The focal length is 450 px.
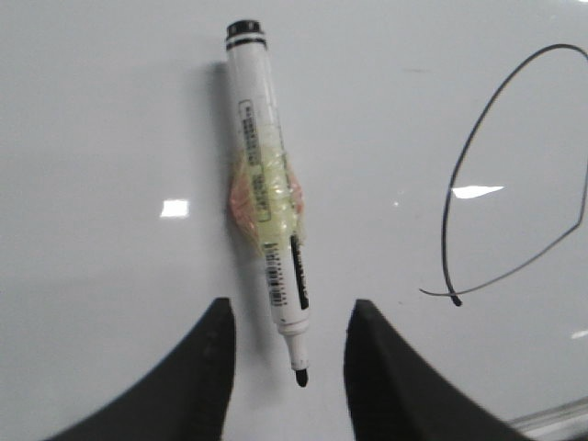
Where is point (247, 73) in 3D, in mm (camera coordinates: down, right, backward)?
(-48, -17, -168)

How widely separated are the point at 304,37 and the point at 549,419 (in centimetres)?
24.0

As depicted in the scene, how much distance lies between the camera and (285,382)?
0.202 metres

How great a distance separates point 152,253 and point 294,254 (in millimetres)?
56

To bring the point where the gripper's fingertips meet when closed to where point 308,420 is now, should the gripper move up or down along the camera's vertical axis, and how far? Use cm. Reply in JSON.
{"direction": "down", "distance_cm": 6.6}

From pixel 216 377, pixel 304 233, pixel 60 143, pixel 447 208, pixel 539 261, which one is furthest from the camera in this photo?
pixel 539 261

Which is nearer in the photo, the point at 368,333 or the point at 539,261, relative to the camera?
the point at 368,333

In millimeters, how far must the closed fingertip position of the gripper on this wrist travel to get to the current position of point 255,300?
81

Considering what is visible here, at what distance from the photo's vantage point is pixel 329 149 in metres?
0.203

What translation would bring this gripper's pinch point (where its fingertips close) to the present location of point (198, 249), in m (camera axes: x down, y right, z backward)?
(-0.014, -0.038, -0.068)

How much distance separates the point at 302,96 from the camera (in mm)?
197

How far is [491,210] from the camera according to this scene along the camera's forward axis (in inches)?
9.26

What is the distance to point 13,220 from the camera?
0.164m

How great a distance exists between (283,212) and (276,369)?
77mm

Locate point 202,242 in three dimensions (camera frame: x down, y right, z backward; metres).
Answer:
(0.016, -0.037, -0.184)

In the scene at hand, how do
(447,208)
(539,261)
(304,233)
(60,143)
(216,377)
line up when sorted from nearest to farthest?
(216,377), (60,143), (304,233), (447,208), (539,261)

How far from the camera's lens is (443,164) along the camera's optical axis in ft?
0.734

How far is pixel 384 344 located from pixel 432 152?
0.149 m

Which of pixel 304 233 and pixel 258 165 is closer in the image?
pixel 258 165

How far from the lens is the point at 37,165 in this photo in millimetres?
165

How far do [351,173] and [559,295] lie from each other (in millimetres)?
144

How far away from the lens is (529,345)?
0.813 ft

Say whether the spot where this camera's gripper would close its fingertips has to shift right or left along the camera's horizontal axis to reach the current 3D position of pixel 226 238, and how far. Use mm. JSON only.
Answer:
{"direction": "left", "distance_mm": 28}

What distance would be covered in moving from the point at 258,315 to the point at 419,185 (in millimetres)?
98

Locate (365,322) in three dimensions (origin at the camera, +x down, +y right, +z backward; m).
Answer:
(0.026, 0.015, -0.099)

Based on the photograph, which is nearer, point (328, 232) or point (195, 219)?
point (195, 219)

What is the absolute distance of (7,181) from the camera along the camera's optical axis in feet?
0.532
